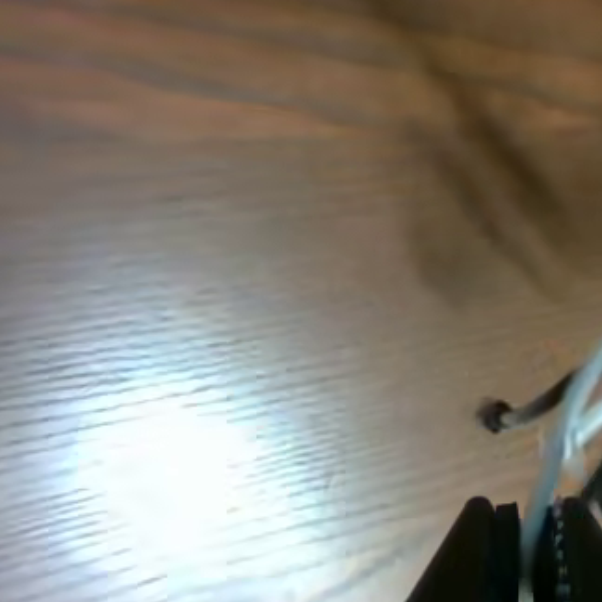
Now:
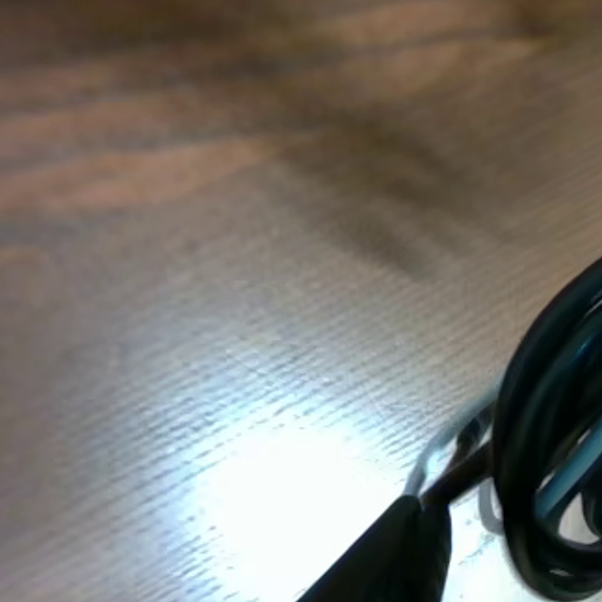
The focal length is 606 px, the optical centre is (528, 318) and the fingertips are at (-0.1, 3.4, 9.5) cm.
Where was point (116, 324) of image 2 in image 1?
[55, 249]
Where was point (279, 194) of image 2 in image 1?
[309, 175]
